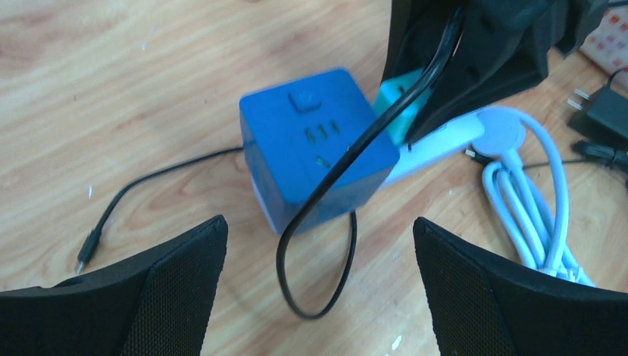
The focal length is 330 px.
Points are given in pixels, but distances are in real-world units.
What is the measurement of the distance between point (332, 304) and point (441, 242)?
11.1cm

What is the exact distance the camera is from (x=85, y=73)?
0.817 feet

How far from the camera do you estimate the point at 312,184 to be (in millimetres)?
139

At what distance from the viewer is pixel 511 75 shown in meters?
0.16

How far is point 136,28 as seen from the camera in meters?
0.27

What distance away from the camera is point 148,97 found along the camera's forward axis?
24.8 cm

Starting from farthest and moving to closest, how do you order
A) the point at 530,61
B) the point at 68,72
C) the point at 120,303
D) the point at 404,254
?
the point at 68,72
the point at 404,254
the point at 530,61
the point at 120,303

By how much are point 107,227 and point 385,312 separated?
0.18 m

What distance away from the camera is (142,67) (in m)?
0.26

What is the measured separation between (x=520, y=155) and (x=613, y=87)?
0.495 ft

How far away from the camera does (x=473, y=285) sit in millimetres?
89

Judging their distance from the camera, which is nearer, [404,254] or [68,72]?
[404,254]

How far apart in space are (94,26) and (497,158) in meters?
0.34

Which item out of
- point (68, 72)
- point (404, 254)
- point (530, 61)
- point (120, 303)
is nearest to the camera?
point (120, 303)

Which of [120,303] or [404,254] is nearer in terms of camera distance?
[120,303]

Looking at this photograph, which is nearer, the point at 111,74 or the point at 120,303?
the point at 120,303

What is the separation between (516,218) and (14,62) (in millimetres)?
387

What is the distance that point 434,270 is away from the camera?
11.9cm

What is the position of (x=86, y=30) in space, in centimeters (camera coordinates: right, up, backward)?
(-18.3, 11.8, -26.5)

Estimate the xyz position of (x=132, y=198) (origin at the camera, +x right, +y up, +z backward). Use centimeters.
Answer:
(-11.9, -1.3, -21.6)

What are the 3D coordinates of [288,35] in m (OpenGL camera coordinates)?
(-0.023, 0.125, -0.289)

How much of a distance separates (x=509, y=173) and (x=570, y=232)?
0.221ft

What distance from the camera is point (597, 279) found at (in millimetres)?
234
